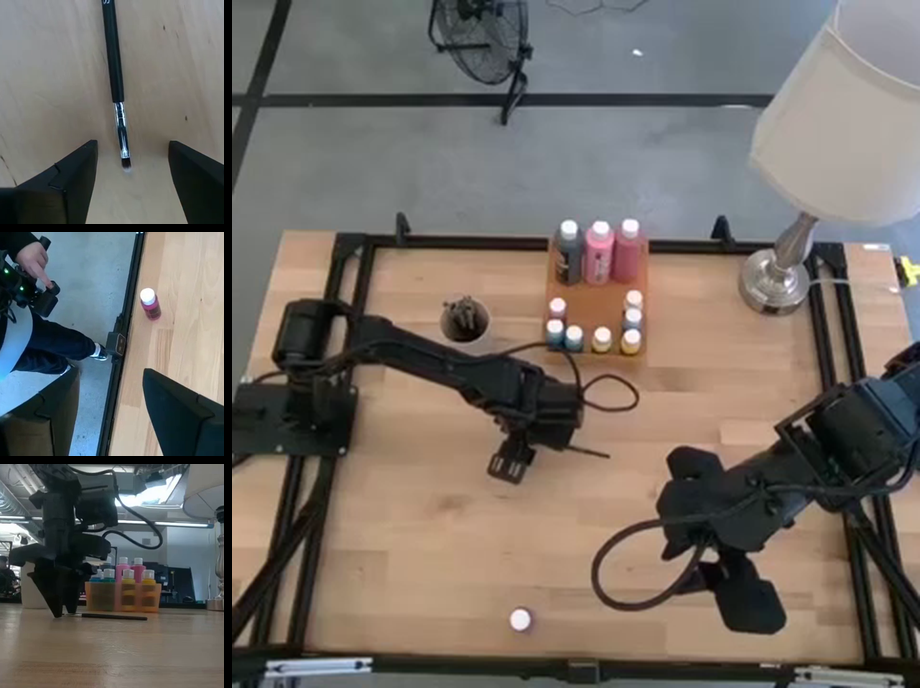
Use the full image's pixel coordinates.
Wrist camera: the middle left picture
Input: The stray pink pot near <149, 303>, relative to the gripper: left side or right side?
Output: right
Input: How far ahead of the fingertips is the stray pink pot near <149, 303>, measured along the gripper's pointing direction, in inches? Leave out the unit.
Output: 11.7
